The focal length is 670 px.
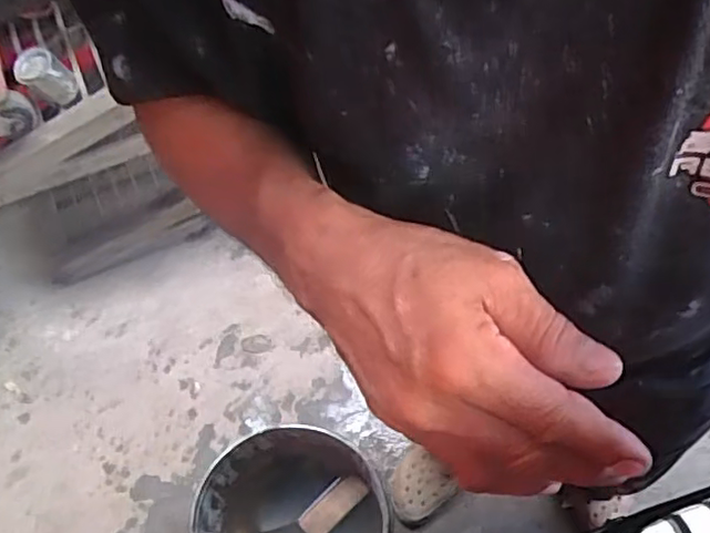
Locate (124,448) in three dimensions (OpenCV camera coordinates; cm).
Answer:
(-46.4, 37.4, 134.9)

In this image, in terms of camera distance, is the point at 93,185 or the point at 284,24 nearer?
the point at 284,24

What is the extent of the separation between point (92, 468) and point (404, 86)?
1.29m

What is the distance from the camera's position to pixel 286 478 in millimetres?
1201

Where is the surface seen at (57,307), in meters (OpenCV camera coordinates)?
(-0.656, 0.101, 1.528)

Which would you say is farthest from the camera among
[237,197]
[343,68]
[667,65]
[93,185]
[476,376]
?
[93,185]

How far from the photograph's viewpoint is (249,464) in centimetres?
114.2

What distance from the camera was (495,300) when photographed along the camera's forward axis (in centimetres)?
26.2

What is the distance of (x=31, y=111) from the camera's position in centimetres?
125.7

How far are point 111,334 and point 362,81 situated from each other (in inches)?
52.97

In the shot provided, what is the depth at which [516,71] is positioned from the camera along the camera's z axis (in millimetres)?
240

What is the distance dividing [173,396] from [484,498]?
0.67 m

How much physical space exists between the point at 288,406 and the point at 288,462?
0.578 feet

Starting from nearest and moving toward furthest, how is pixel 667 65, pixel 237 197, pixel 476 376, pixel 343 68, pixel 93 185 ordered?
pixel 667 65 < pixel 476 376 < pixel 343 68 < pixel 237 197 < pixel 93 185

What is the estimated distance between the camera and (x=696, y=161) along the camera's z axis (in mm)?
242

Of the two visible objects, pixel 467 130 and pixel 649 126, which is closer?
pixel 649 126

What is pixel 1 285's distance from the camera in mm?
1558

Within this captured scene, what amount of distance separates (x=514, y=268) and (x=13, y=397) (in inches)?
55.74

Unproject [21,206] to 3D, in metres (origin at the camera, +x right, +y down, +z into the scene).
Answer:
(-0.745, -0.121, 1.589)

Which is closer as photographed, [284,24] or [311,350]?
[284,24]

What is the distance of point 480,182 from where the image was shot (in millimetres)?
305

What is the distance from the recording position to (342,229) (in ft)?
0.96

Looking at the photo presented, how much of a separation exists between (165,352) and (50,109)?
50.9 centimetres
